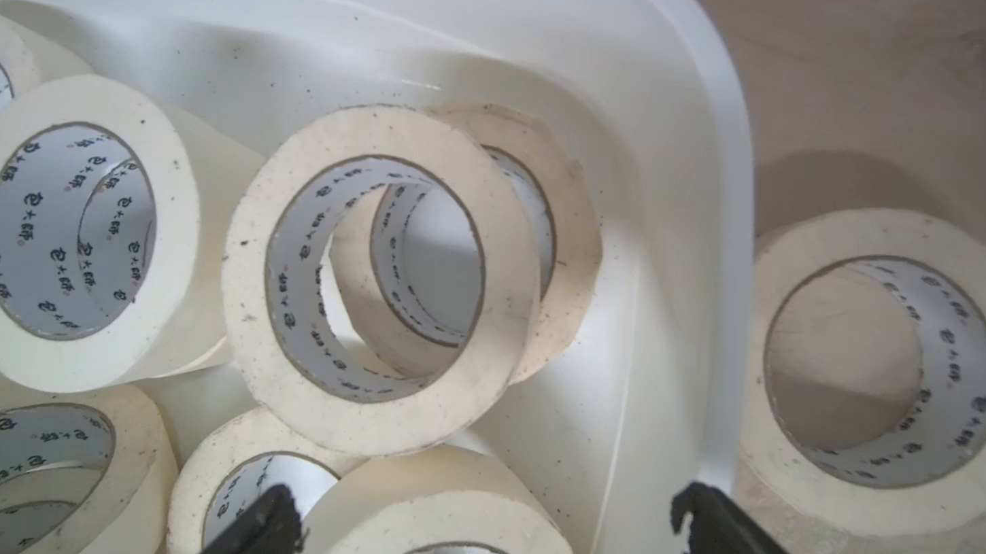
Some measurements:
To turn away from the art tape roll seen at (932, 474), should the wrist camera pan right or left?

Left

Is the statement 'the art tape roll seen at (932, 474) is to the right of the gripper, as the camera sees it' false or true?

True

